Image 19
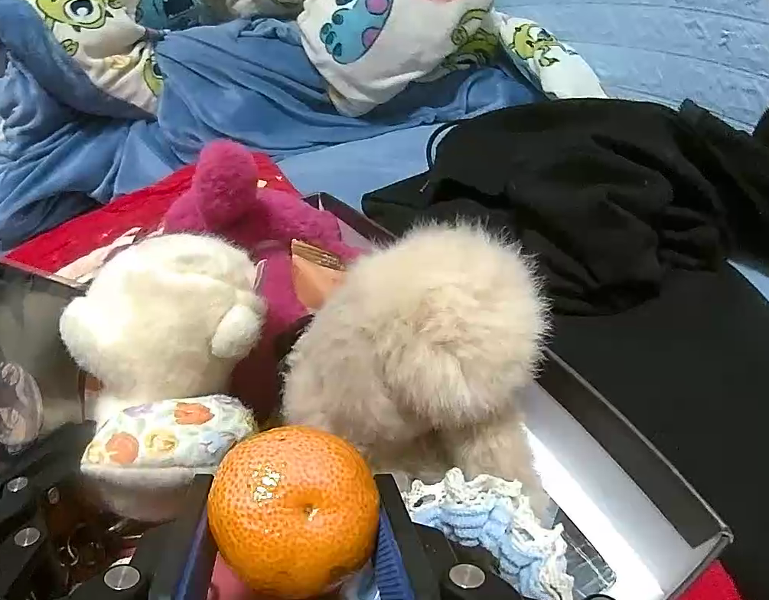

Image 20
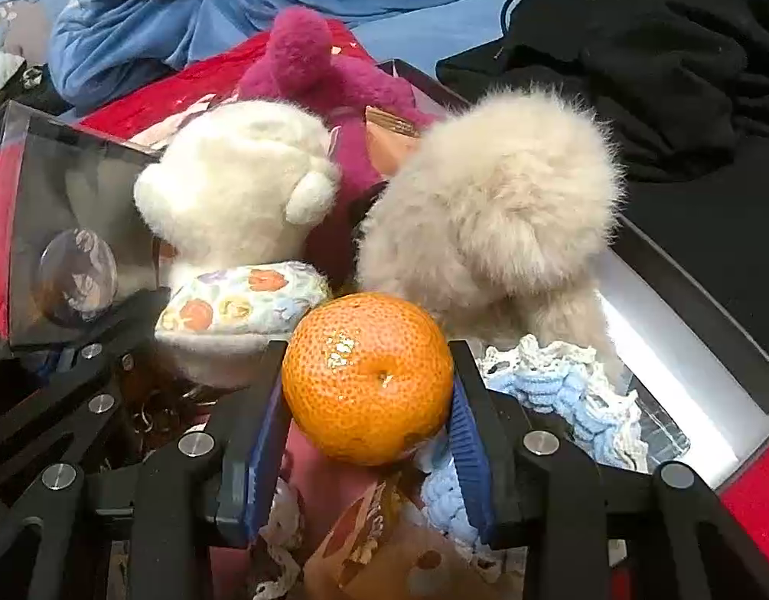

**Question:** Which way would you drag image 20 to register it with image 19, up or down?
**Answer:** down

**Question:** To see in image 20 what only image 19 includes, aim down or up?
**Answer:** up

